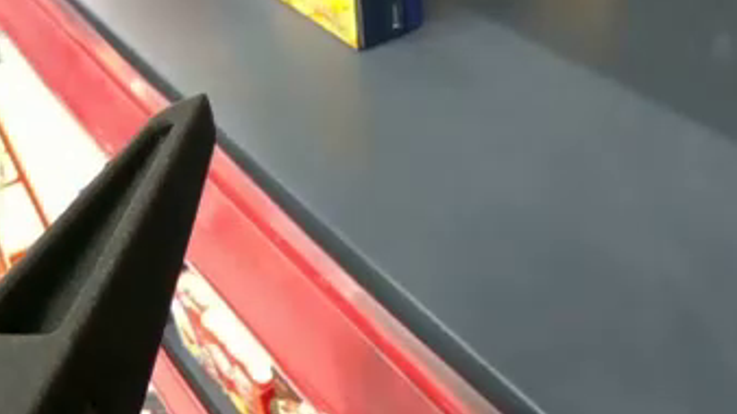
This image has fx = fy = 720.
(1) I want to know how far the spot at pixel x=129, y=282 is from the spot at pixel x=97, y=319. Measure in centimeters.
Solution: 0.9 cm
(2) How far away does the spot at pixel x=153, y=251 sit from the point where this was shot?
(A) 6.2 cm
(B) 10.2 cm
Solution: (B)
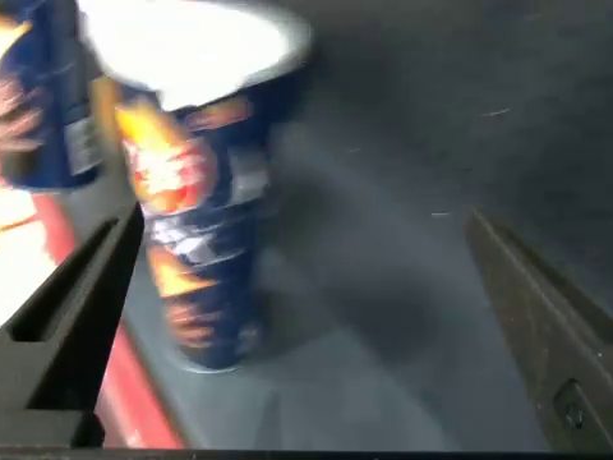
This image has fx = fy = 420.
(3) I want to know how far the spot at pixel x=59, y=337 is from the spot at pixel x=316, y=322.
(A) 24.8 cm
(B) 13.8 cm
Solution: (A)
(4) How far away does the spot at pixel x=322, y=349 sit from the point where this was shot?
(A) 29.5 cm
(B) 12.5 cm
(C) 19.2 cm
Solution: (A)
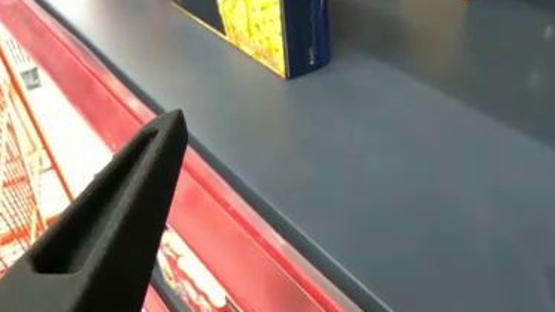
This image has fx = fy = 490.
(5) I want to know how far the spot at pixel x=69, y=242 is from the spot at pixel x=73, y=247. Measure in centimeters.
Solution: 0.1 cm
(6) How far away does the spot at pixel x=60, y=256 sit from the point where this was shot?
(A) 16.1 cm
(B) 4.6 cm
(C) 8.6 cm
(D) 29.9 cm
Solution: (C)
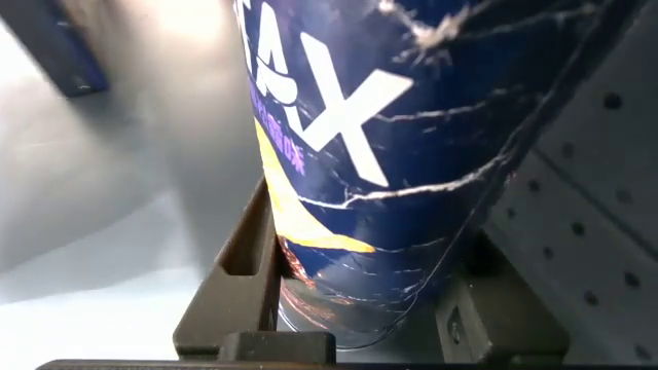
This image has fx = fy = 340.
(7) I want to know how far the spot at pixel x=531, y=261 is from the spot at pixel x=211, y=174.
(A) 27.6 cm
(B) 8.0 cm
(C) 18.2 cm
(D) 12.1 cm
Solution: (C)
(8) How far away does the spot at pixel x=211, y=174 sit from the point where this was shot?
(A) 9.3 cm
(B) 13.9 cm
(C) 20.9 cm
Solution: (C)
